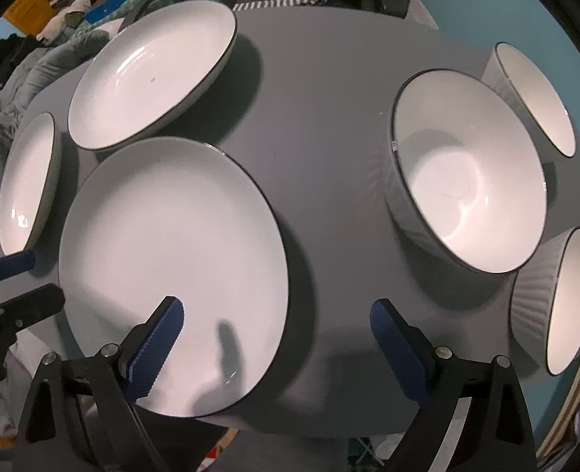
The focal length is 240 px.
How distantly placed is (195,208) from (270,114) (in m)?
0.075

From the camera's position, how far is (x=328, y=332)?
0.414 feet

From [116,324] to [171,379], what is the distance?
56 millimetres

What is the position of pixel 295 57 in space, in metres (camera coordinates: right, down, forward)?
(0.006, -0.130, 0.143)

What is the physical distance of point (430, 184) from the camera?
12.5 centimetres

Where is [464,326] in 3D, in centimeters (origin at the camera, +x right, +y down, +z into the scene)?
(11.5, 5.9, 12.0)

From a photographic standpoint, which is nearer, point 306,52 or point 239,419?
point 239,419

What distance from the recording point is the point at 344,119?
0.137 meters

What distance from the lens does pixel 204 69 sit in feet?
0.462

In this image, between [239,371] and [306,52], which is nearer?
[239,371]

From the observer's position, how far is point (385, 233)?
0.425 ft

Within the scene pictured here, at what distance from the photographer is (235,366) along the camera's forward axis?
124 millimetres

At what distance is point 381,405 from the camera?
11.9cm

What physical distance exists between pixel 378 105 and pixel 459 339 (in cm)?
16.3

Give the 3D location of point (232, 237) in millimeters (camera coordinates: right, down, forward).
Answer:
(-32, 1, 133)

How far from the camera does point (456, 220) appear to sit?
0.400 ft

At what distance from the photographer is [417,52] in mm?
139

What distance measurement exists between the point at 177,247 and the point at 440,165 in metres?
0.170

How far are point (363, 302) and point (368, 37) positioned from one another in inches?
7.95

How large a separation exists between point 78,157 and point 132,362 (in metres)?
0.201
